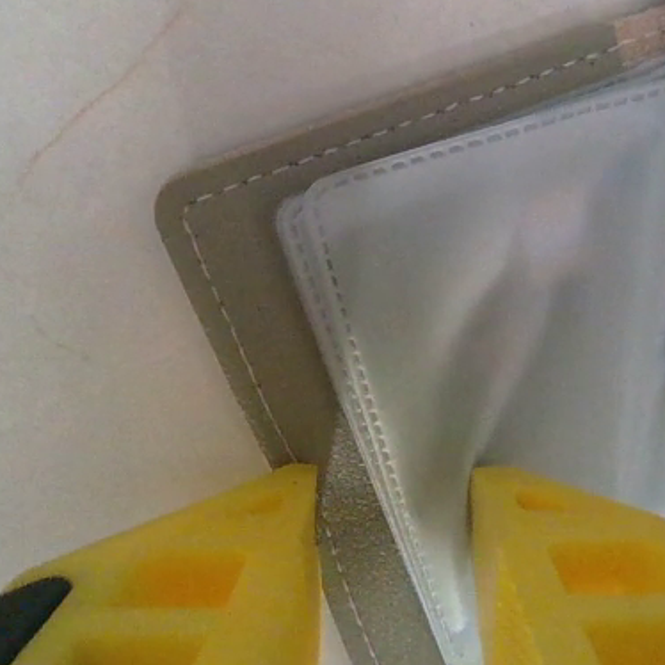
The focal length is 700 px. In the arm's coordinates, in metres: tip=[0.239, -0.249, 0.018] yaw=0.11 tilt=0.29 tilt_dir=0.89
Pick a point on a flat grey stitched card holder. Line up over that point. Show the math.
Flat grey stitched card holder: at (479, 294)
Going straight down, the gripper lands at: (401, 499)
Offset right in the image: about 0.008 m
Offset up in the image: about 0.029 m
Image right, in the arm's axes = (cos(yaw), sin(yaw)) = (cos(0.11), sin(0.11)) = (0.994, 0.110)
Image up, in the arm's axes = (-sin(yaw), cos(yaw)) = (-0.110, 0.994)
Move = offset right * image right + offset up * image up = 0.008 * (0.994, 0.110) + 0.029 * (-0.110, 0.994) = (0.005, 0.030) m
Goal = tip + move = (0.239, -0.249) + (0.005, 0.030) = (0.244, -0.219) m
Distance to move = sqrt(0.005^2 + 0.030^2) = 0.030 m
Lined up before the move (within 0.02 m)? 0.030 >= 0.02, so no
